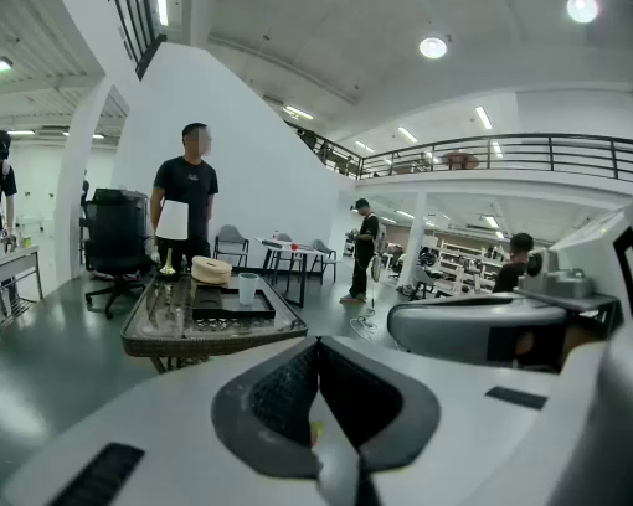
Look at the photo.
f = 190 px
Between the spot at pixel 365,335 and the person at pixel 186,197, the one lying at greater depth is the spot at pixel 365,335.
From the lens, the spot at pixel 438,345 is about 0.09 meters away.
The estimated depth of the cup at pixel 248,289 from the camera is 0.73 meters.
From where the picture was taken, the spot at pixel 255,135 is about 2.72 meters away.
